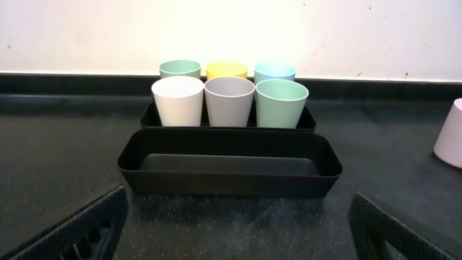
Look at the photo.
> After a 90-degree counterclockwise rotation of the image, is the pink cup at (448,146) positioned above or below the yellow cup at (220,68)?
above
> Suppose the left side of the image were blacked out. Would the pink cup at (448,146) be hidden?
no
